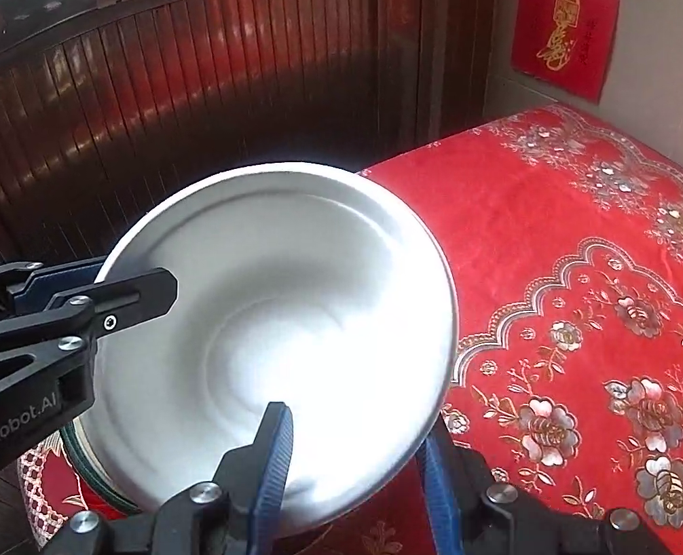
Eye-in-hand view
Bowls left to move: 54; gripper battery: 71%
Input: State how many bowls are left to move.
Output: 54 bowls
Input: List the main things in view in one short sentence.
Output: A shiny metal bowl, black gripper parts, a red floral tablecloth, dark wooden paneling and a red paper with gold writing on the wall are in view.
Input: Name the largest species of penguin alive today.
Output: The emperor penguin
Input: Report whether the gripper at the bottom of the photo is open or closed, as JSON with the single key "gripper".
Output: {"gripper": "open"}
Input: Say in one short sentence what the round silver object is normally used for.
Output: It is normally used for holding, mixing or serving food.
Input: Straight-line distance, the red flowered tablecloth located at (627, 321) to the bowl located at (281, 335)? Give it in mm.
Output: 277 millimeters
